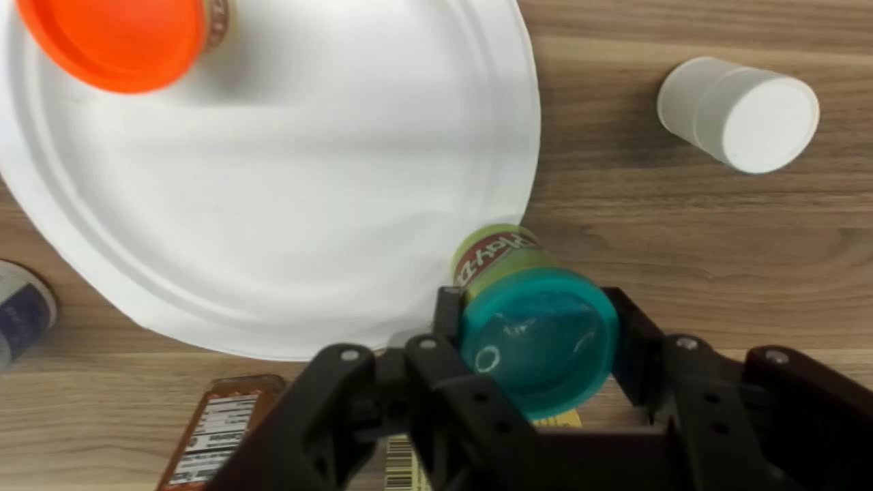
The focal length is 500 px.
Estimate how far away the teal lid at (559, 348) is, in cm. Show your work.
Physical size: about 4.6 cm
Endpoints: (487, 288), (601, 384)
Apparent size = sqrt((601 - 487)^2 + (384 - 288)^2) = 149 px
Distance from the camera = focal length * physical size / apparent size = 500 * 4.6 / 149 = 15.4 cm
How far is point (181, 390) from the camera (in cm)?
28.7
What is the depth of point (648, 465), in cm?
8.7
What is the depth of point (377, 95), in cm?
21.1
